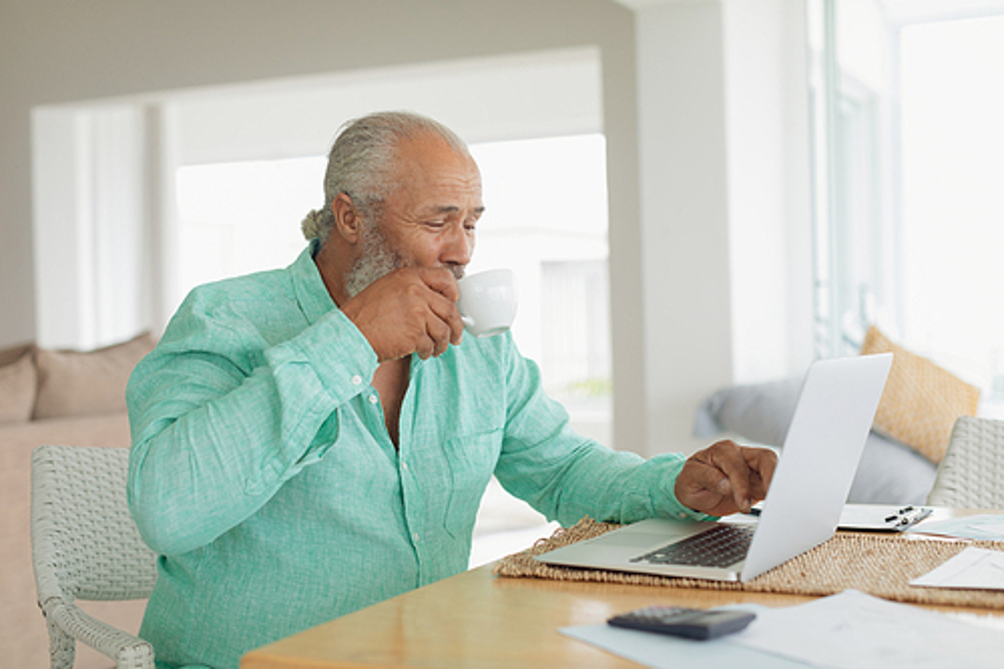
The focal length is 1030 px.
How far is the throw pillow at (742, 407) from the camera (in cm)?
328.7
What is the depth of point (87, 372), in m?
2.904
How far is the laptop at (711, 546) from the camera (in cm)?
102.1
